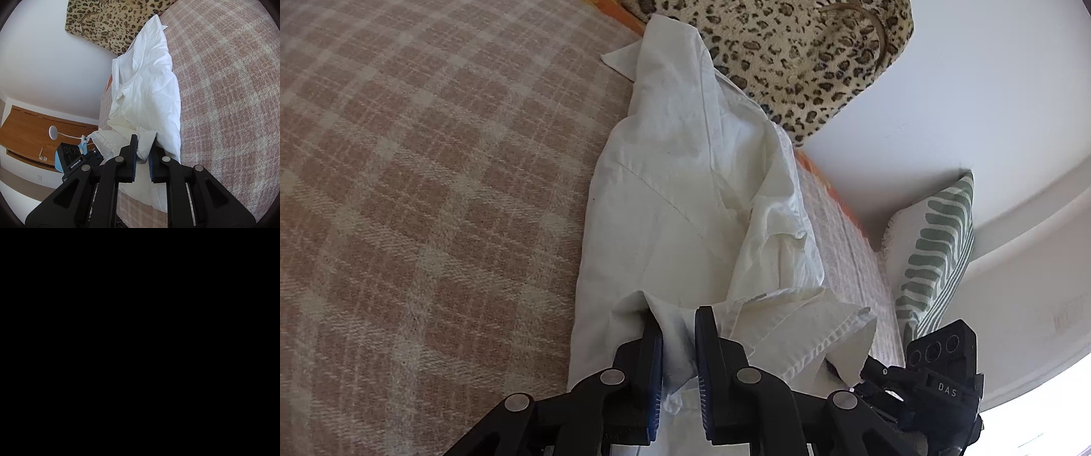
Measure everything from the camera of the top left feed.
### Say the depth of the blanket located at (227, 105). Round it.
8 cm.

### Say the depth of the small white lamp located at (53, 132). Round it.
58 cm.

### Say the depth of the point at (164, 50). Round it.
16 cm.

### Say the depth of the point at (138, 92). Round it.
16 cm.

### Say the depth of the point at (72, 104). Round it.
122 cm.

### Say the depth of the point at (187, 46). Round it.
13 cm.

